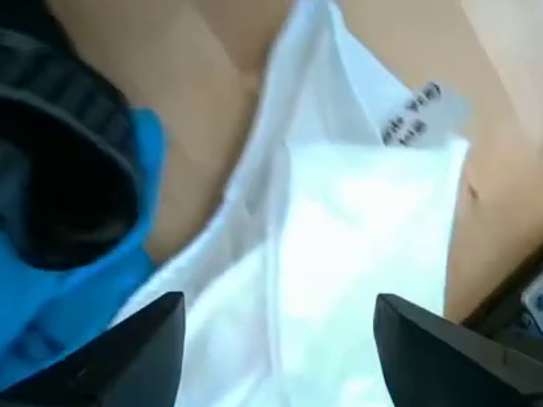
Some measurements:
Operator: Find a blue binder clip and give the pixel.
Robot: No blue binder clip in view.
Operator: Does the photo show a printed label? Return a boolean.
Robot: True
